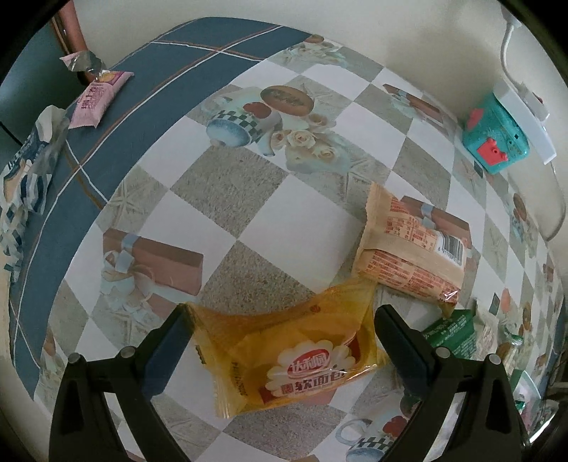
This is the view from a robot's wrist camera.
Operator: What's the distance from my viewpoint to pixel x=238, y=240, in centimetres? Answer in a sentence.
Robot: The distance between the lens and pixel x=238, y=240 is 14.4 centimetres.
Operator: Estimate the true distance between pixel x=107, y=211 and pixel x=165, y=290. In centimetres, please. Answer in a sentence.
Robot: The straight-line distance between pixel x=107, y=211 and pixel x=165, y=290 is 9.1 centimetres.
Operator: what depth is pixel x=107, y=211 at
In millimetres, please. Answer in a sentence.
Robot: The estimated depth of pixel x=107, y=211 from the camera is 139 millimetres.
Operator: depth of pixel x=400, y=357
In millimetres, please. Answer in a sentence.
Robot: The depth of pixel x=400, y=357 is 75 millimetres.
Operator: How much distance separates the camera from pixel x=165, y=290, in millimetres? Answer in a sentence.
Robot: Looking through the camera, pixel x=165, y=290 is about 131 millimetres away.
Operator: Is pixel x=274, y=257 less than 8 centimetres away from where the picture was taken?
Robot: No.
